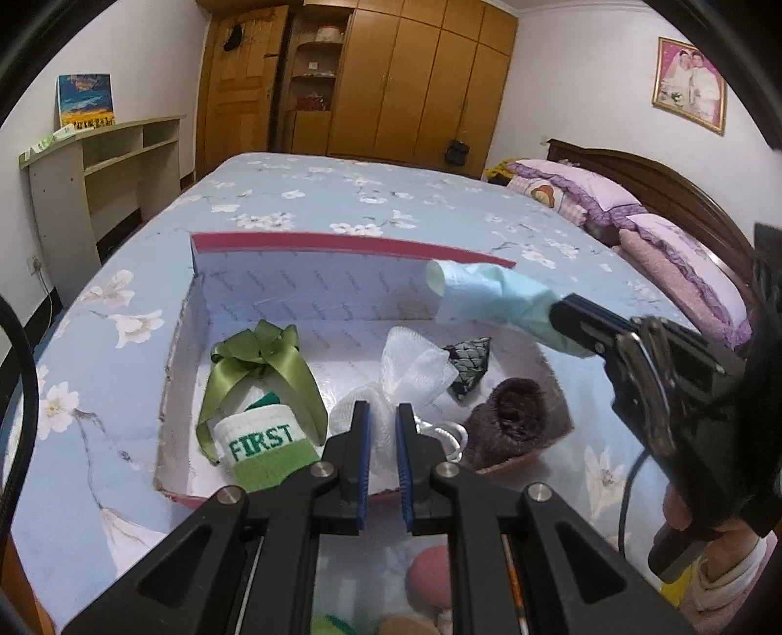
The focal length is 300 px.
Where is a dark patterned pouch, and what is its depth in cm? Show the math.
Pixel: (467, 364)
Edges: (465, 341), (474, 390)
Apparent span = √((474 - 465)² + (390 - 341)²) = 50 px
Physical span ≈ 4.2 cm
Depth = focal length · physical span / apparent span = 300 · 4.2 / 50 = 25.2 cm
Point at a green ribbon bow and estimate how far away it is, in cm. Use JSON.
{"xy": [259, 349], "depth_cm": 21.7}
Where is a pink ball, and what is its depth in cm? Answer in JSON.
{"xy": [430, 572], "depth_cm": 12.4}
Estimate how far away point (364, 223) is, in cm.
50.5
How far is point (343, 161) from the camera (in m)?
1.07
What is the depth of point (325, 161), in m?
1.02
